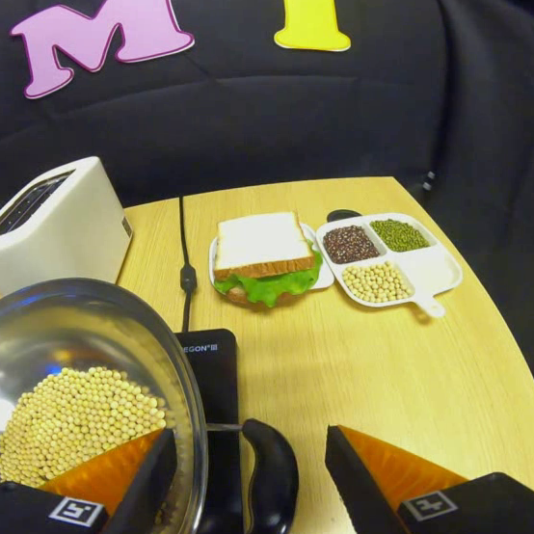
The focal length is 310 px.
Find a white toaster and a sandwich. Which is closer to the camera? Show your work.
White toaster: at (55, 236), depth ≈ 27.8 cm
Sandwich: at (265, 267), depth ≈ 32.0 cm
Compare the depths: 27.8 < 32.0
Closer: white toaster
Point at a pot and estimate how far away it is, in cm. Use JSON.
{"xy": [72, 323], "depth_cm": 22.7}
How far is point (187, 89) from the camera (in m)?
0.498
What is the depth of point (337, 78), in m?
0.496
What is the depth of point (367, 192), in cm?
47.9
